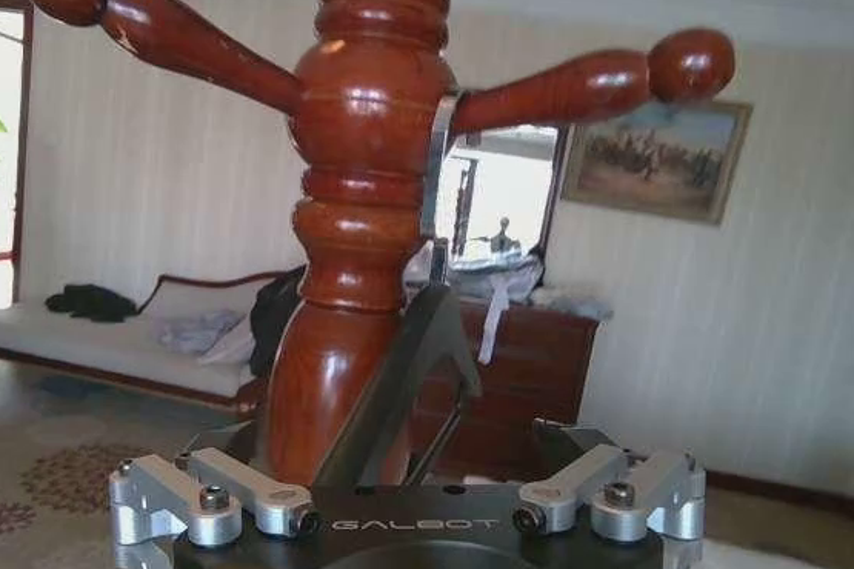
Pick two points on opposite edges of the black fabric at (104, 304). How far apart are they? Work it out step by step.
Actual size ≈ 45.5 cm
Endpoints: (56, 295), (137, 311)
Apparent size = √((137 - 56)² + (311 - 295)²) = 83 px
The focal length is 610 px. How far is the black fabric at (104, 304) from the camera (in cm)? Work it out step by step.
Distance = focal length · actual size / apparent size = 610 · 45.5 / 83 = 334.4 cm
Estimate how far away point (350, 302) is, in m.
0.308
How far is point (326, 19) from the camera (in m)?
0.290
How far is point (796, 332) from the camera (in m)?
3.110
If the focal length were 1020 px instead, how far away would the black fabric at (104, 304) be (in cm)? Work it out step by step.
Distance = focal length · actual size / apparent size = 1020 · 45.5 / 83 = 559.2 cm
